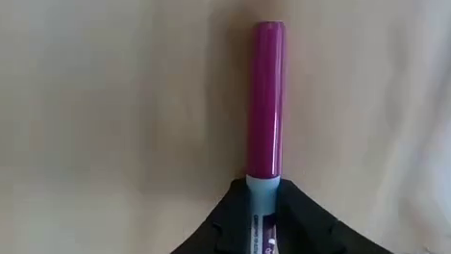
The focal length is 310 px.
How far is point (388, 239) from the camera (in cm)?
12.4
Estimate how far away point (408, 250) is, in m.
0.127
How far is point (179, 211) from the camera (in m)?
0.110
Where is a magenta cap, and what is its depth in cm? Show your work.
Location: (265, 88)
Endpoints: (263, 178), (269, 22)
Size in the image = √((269 - 263)² + (178 - 22)²) = 156 px
True size ≈ 4.5 cm
Depth = focal length · true size / size in the image = 310 · 4.5 / 156 = 8.9 cm
